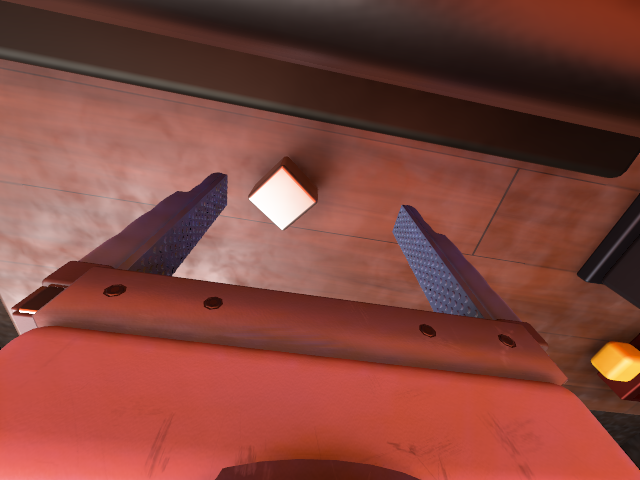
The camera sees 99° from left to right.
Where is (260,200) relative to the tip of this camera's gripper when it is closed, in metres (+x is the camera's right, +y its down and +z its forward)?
(-0.053, -0.011, 0.054)

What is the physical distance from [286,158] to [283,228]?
69mm

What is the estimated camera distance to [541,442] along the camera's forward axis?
5.4cm

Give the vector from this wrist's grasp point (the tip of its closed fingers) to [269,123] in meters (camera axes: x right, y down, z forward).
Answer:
(-0.045, -0.086, 0.058)

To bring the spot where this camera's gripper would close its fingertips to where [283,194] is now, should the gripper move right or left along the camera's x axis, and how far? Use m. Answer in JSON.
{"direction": "left", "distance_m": 0.030}

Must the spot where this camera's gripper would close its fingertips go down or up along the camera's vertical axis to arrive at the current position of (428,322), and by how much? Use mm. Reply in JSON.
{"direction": "down", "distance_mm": 51}

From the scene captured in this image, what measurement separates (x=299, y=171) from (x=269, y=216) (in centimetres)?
5.4

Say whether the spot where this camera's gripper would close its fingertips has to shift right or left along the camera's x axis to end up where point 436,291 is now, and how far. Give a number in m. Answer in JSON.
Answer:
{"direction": "right", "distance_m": 0.064}

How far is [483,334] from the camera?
0.08 meters

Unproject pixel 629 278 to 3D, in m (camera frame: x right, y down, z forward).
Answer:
(0.346, 0.043, 0.306)

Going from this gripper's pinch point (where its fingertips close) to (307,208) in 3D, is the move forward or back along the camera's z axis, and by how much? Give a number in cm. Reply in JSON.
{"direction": "forward", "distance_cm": 5.8}

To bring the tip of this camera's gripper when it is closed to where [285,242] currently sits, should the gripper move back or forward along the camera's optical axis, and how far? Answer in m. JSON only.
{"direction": "forward", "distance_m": 0.123}

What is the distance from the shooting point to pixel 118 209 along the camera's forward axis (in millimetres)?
306

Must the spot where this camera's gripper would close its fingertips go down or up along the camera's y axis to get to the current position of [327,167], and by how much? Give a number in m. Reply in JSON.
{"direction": "up", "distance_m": 0.049}

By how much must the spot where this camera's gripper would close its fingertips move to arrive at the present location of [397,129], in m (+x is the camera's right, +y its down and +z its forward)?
(0.070, -0.067, 0.025)

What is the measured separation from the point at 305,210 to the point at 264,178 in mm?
50

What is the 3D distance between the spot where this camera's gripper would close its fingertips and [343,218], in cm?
11.2

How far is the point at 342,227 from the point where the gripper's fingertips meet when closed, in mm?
118

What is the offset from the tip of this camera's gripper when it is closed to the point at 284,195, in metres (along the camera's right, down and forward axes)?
(-0.029, -0.015, 0.052)

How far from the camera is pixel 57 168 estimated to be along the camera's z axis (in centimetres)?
28.4
